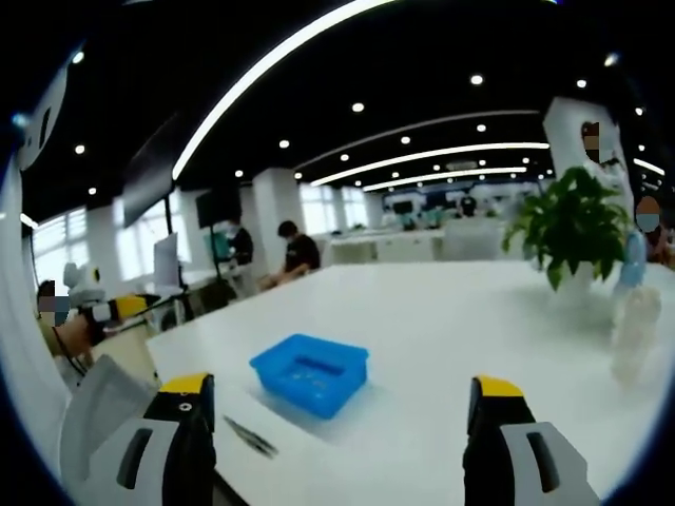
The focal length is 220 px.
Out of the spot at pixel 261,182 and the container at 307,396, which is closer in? container at 307,396
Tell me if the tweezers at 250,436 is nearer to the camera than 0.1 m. No
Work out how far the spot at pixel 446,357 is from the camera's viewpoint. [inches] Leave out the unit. 13.6
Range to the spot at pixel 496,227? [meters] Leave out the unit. 1.315
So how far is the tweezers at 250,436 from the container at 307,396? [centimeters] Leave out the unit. 10.6
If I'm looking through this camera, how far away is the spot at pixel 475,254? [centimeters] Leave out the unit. 144.9
